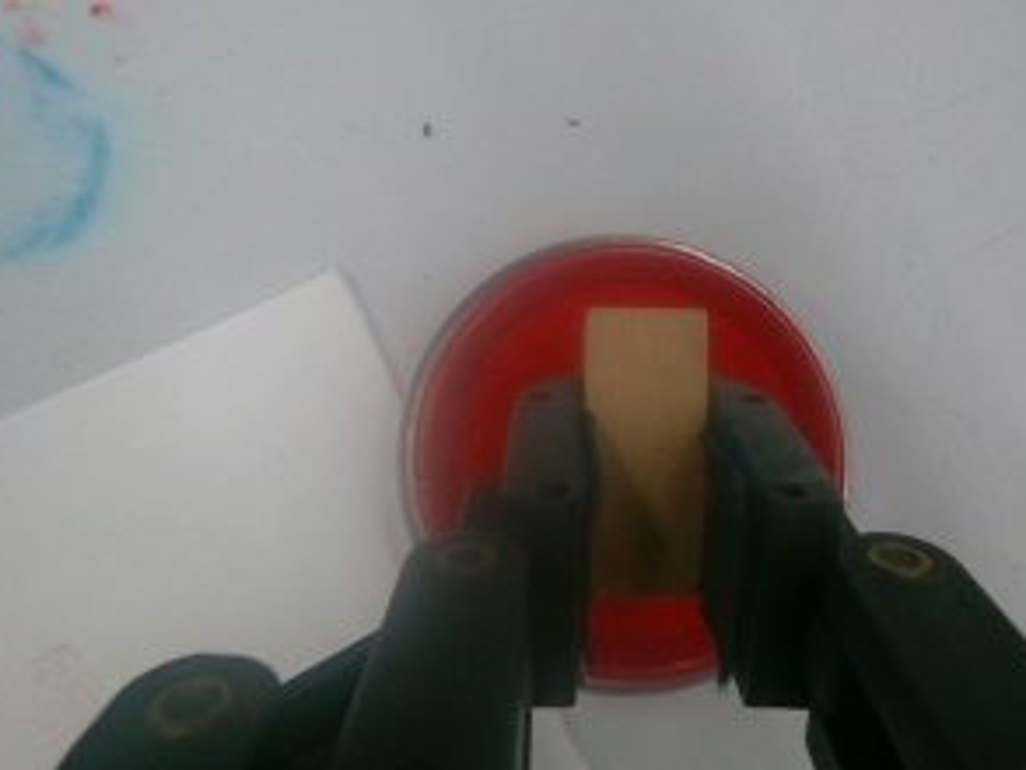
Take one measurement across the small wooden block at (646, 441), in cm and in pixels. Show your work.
Physical size ≈ 3.5 cm
Opposite edges: (646, 309), (646, 593)
Size in the image = 593 - 309 = 284 px
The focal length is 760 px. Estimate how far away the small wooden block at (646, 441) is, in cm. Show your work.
Distance from the camera = focal length · physical size / size in the image = 760 · 3.5 / 284 = 9.4 cm
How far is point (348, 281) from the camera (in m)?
0.14
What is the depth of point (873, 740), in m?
0.07
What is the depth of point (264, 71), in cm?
14.7
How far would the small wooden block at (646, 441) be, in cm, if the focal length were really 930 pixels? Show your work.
Distance from the camera = focal length · physical size / size in the image = 930 · 3.5 / 284 = 11.5 cm
